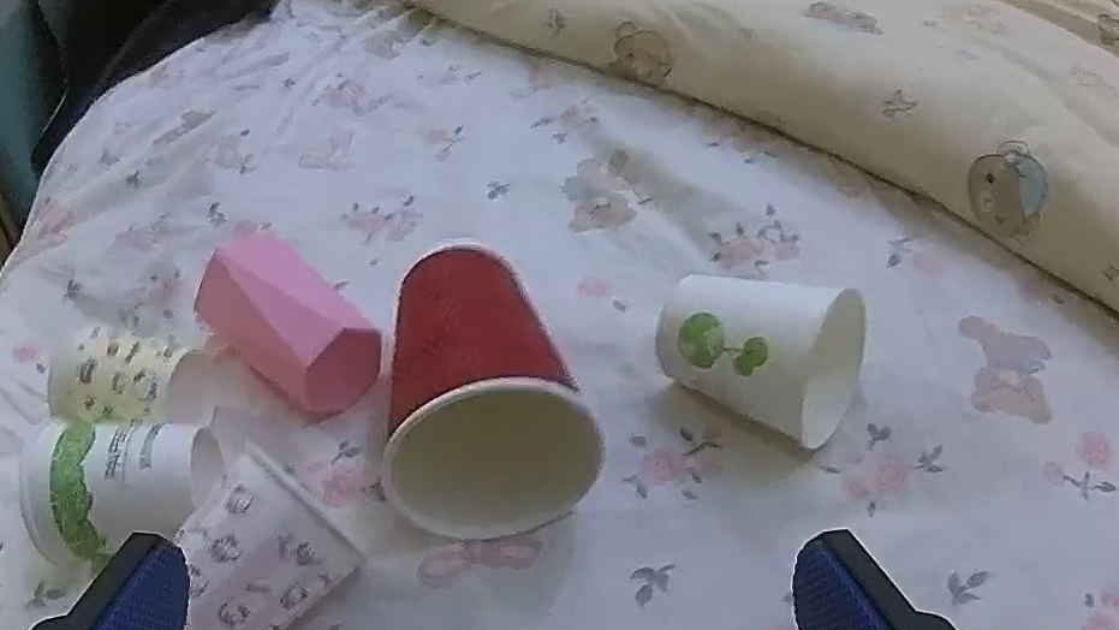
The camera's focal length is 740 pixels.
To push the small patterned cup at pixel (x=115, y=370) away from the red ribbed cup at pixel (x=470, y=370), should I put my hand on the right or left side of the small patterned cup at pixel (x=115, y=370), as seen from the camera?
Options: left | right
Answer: right
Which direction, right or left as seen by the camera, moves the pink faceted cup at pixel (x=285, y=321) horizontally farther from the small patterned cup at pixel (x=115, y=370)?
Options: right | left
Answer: right
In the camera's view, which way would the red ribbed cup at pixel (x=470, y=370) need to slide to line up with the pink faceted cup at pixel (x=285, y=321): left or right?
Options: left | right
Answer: left
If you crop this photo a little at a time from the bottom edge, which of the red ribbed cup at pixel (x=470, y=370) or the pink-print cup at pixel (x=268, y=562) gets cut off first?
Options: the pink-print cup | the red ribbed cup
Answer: the pink-print cup
